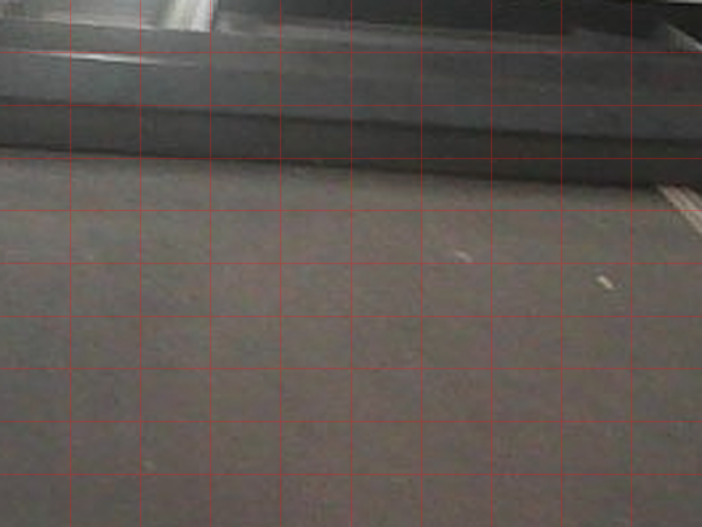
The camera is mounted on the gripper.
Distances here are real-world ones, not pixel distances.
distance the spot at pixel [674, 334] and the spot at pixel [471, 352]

13.2 cm

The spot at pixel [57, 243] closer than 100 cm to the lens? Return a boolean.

true

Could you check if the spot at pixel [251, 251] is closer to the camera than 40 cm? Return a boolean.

false

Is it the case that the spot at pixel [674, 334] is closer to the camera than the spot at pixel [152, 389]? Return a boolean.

false

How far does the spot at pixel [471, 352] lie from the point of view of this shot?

73.9 cm

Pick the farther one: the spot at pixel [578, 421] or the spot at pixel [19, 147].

the spot at pixel [19, 147]

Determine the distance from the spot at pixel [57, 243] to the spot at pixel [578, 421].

35.6 cm

